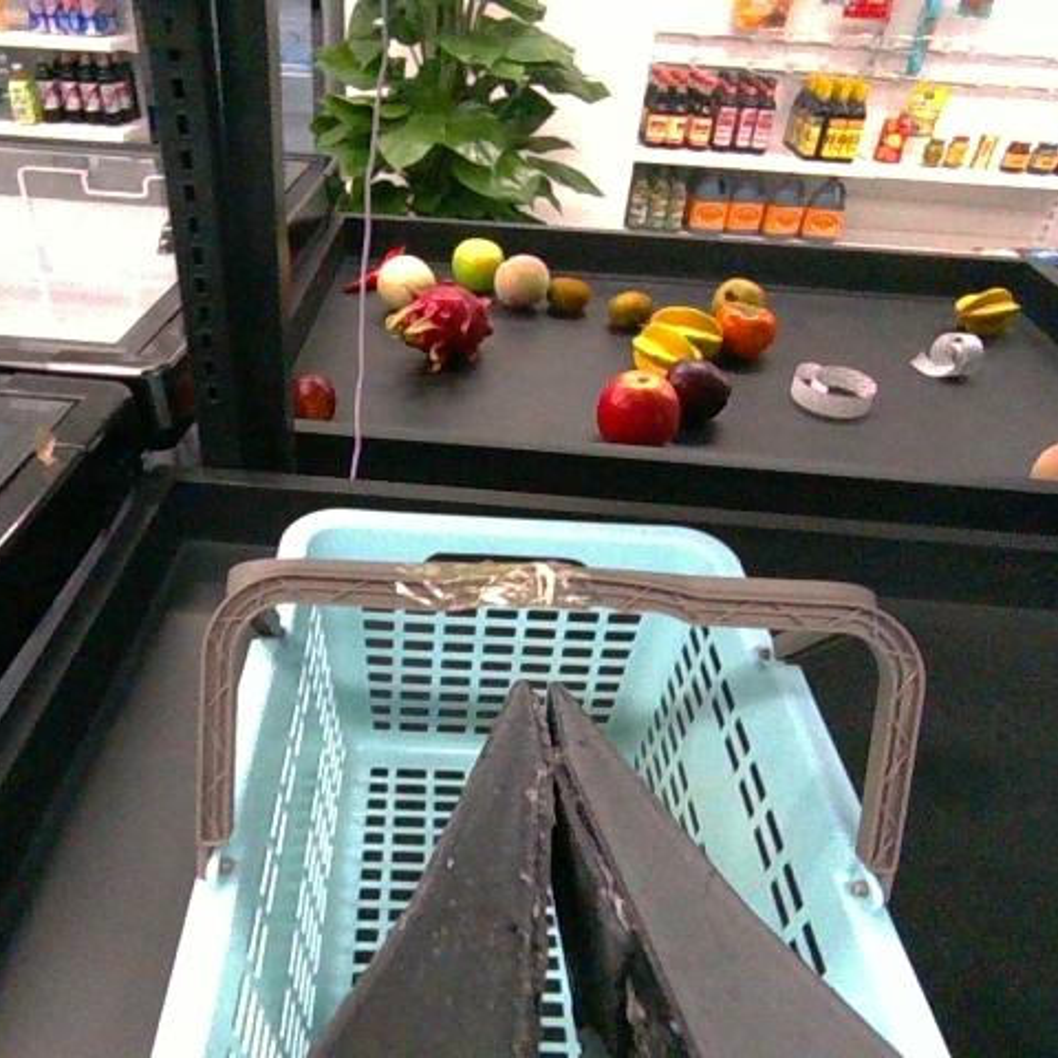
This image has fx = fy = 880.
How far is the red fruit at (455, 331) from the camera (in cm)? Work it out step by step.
Physical size ≈ 10.7 cm
Edge pixels: (420, 296), (476, 352)
Apparent size = √((476 - 420)² + (352 - 296)²) = 79 px
Depth = focal length × physical size / apparent size = 880 × 10.7 / 79 = 119.2 cm
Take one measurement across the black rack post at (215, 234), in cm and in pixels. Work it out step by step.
Physical size ≈ 9.1 cm
Edge pixels: (174, 236), (282, 231)
Apparent size = √((282 - 174)² + (236 - 231)²) = 108 px
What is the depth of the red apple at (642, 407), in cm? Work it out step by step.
Physical size ≈ 9.5 cm
Edge pixels: (598, 407), (679, 407)
Apparent size = 679 - 598 = 81 px
Depth = focal length × physical size / apparent size = 880 × 9.5 / 81 = 103.2 cm
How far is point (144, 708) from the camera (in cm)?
69.1
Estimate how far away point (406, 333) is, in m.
1.14
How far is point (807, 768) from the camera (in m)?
0.42
